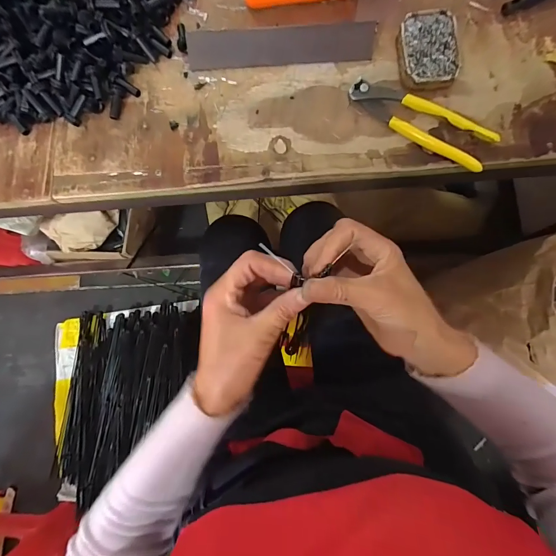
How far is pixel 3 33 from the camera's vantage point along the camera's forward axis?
1.220 ft

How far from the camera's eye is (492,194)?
0.950 m

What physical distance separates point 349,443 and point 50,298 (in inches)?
43.48

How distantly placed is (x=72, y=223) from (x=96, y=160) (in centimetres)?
56.3

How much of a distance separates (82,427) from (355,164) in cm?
112.7

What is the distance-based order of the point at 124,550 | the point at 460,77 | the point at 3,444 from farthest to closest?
the point at 3,444 > the point at 460,77 > the point at 124,550

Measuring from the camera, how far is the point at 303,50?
1.237ft

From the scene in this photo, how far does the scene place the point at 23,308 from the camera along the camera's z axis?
1.093 meters

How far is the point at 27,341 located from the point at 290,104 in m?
1.183

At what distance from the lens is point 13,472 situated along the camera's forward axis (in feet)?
3.509

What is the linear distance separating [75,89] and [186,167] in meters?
0.157

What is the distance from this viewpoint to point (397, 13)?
37.3cm

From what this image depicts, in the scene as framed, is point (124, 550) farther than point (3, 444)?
No

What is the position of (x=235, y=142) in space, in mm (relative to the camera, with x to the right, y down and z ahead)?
(-50, -160, 377)

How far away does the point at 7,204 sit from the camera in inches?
15.21

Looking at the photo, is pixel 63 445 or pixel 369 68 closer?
pixel 369 68

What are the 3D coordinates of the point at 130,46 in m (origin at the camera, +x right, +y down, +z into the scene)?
(-0.180, -0.282, 0.381)

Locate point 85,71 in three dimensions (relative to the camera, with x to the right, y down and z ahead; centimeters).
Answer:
(-22.6, -24.3, 36.8)

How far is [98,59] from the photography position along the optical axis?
375 millimetres

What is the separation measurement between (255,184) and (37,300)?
1.075m

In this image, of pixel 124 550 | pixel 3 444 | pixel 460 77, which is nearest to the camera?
pixel 124 550

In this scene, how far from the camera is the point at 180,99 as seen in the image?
1.271 feet

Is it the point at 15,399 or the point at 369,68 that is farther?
the point at 15,399
